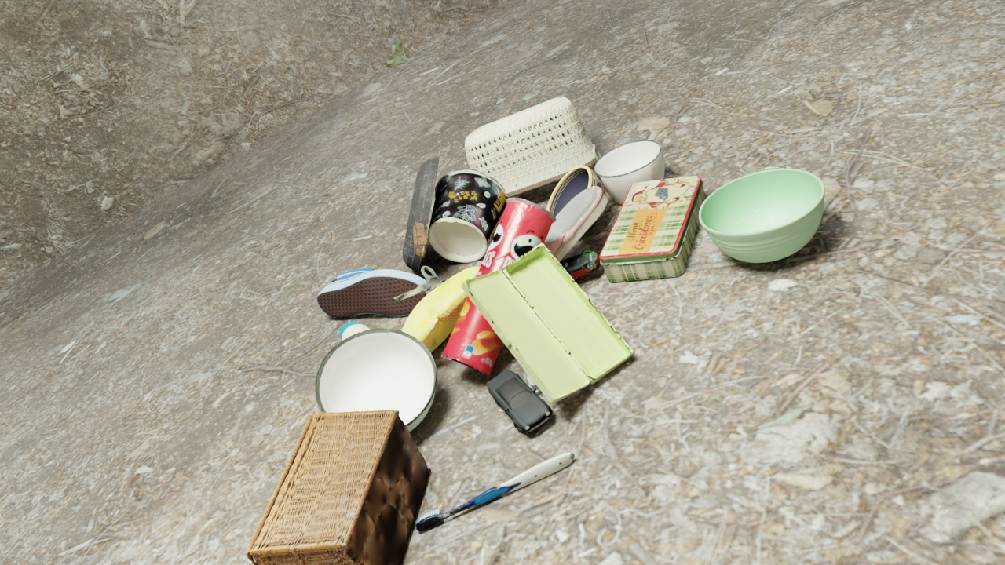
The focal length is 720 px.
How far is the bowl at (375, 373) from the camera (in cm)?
93.3
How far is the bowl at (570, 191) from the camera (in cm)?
116.1
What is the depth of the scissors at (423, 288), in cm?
110.3
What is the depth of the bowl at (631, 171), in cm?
118.4
